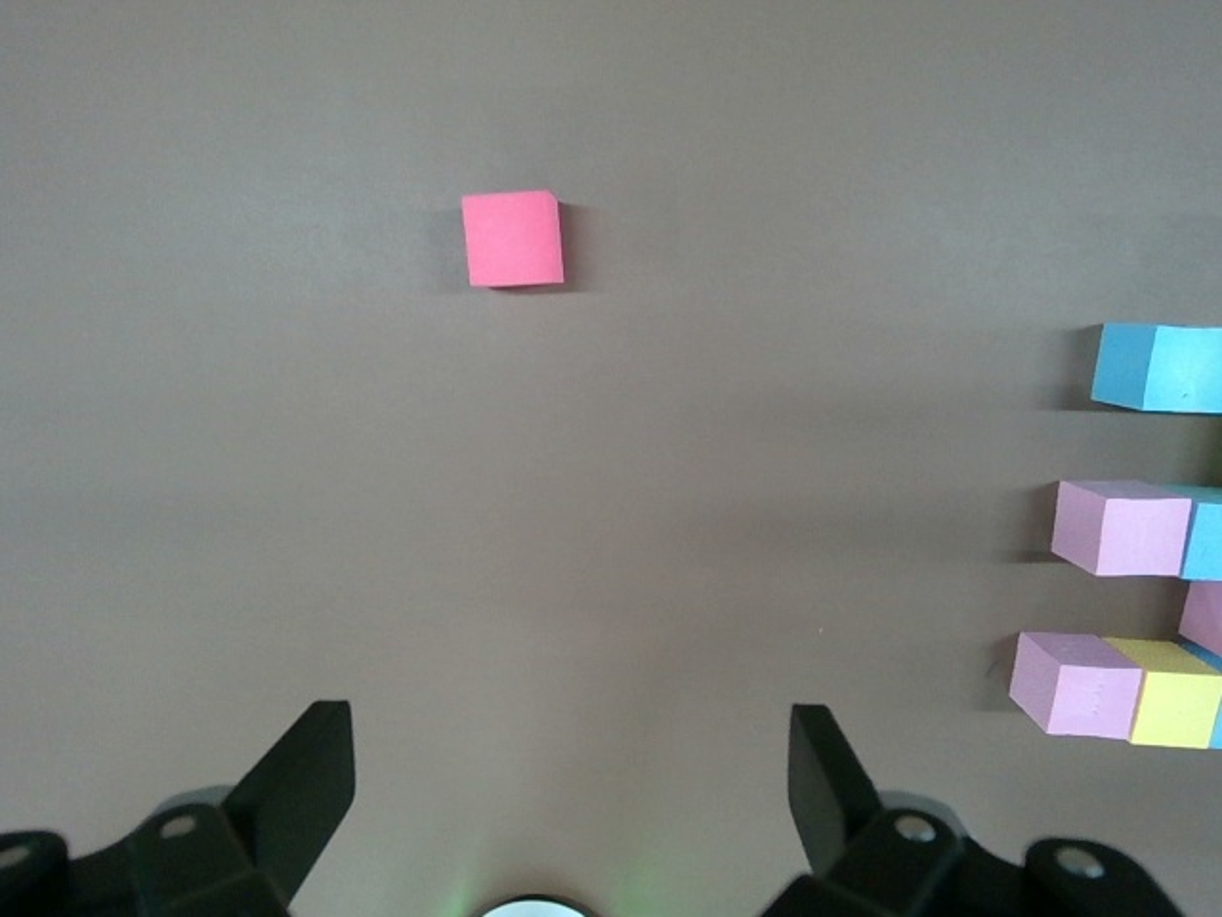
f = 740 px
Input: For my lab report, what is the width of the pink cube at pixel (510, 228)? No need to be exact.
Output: Looks like 6 cm.
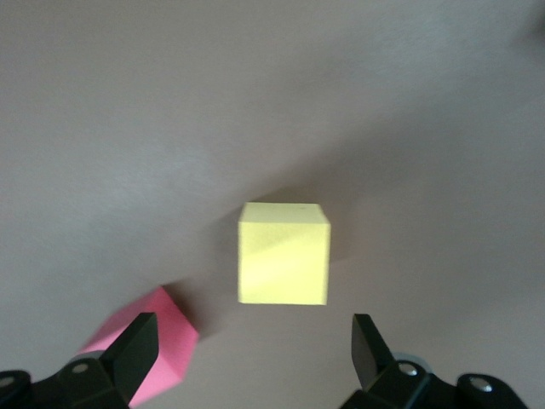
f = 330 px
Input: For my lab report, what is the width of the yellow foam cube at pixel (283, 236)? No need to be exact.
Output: Looks like 6 cm.
